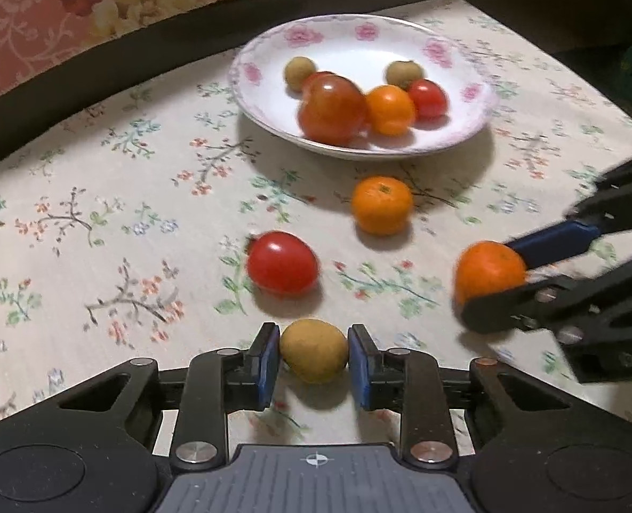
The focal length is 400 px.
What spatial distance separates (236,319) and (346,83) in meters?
0.145

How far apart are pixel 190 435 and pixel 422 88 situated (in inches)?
9.73

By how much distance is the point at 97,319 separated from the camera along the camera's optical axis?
184 millimetres

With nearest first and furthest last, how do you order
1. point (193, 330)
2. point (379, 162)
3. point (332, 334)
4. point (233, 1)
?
1. point (332, 334)
2. point (193, 330)
3. point (379, 162)
4. point (233, 1)

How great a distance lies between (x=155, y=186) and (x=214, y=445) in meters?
0.208

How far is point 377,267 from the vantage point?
20.4 centimetres

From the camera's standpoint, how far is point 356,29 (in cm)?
30.1

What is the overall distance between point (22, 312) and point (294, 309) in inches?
6.28

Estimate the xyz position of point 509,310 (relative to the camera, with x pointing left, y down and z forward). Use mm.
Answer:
(-79, 23, 149)

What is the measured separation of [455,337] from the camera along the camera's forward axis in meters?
0.182

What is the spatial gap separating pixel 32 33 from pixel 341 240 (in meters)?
0.286

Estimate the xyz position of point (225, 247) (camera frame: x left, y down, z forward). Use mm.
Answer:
(49, -5, 210)

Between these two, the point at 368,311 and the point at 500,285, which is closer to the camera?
the point at 500,285

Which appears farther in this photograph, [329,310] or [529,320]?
[329,310]

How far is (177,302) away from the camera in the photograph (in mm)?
192

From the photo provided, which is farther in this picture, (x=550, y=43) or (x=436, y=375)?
(x=550, y=43)

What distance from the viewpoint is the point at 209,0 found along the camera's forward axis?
0.894ft

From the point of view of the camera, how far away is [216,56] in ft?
1.024

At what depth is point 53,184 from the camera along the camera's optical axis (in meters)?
0.239

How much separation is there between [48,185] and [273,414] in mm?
225

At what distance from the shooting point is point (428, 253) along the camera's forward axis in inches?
8.21

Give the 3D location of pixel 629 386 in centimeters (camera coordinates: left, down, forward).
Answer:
(-17.0, 7.2, 15.8)

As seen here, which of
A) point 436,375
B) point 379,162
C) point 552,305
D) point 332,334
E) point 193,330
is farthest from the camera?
point 379,162
